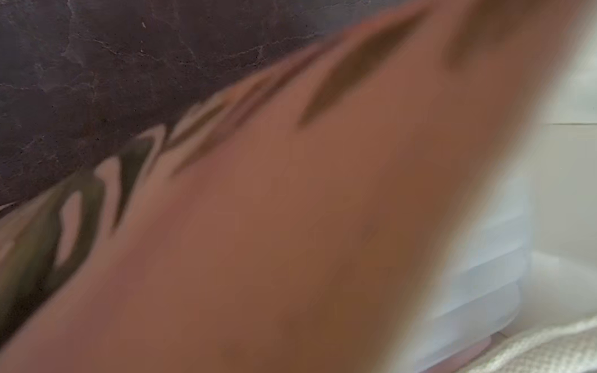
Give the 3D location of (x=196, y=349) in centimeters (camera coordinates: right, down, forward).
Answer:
(-1.7, 2.4, 6.1)

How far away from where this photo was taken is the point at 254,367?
5.8cm

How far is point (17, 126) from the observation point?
8.15 inches

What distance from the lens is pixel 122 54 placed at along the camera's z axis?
0.232 metres

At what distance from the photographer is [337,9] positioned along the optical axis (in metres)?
0.311

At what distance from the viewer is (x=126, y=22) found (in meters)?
0.230

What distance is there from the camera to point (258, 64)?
0.282 meters

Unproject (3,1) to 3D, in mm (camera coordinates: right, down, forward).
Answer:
(-181, -106, 193)

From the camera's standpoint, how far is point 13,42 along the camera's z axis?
19.9 cm

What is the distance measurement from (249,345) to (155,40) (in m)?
0.235

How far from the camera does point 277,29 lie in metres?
0.286

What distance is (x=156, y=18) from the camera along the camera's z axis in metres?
0.240

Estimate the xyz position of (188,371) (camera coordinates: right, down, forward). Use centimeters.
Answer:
(-1.7, 2.6, 5.9)
